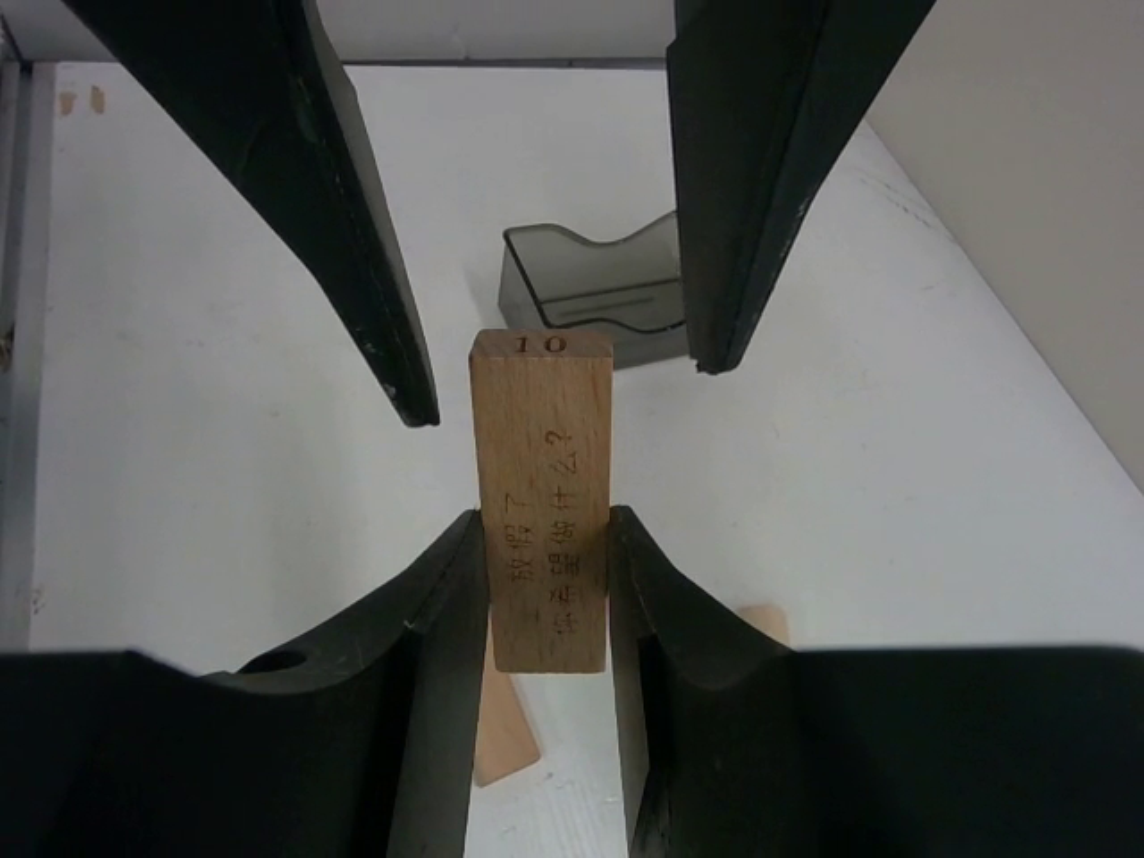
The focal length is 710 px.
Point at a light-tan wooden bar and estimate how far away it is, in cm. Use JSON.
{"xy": [542, 499], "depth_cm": 13.9}
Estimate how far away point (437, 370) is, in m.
0.439
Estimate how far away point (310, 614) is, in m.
0.348
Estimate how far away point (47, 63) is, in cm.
51.9
